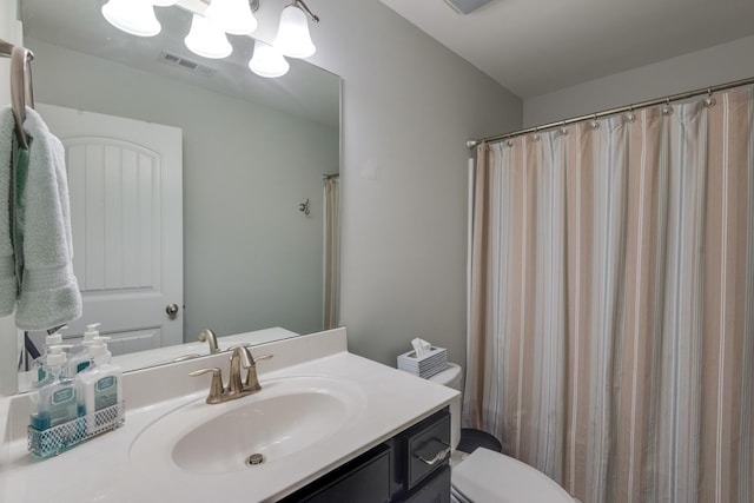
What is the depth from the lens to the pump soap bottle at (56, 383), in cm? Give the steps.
Edge pixels: (54, 346), (54, 427)
Physical size parallel to the image plane ≈ 15.9 cm
Apparent size = 427 - 346 = 81 px
Focal length ≈ 340 px
Depth = focal length · physical size / apparent size = 340 · 15.9 / 81 = 66.7 cm
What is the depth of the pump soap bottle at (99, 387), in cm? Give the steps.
Edge pixels: (95, 338), (105, 431)
Physical size parallel to the image plane ≈ 20.1 cm
Apparent size = √((105 - 95)² + (431 - 338)²) = 94 px
Depth = focal length · physical size / apparent size = 340 · 20.1 / 94 = 72.7 cm
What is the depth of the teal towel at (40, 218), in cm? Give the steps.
Edge pixels: (33, 109), (32, 330)
Physical size parallel to the image plane ≈ 31.7 cm
Apparent size = √((33 - 32)² + (330 - 109)²) = 221 px
Depth = focal length · physical size / apparent size = 340 · 31.7 / 221 = 48.8 cm
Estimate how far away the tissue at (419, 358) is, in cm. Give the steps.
Edge pixels: (399, 354), (442, 371)
Physical size parallel to the image plane ≈ 19.5 cm
Apparent size = √((442 - 399)² + (371 - 354)²) = 46 px
Depth = focal length · physical size / apparent size = 340 · 19.5 / 46 = 144.1 cm
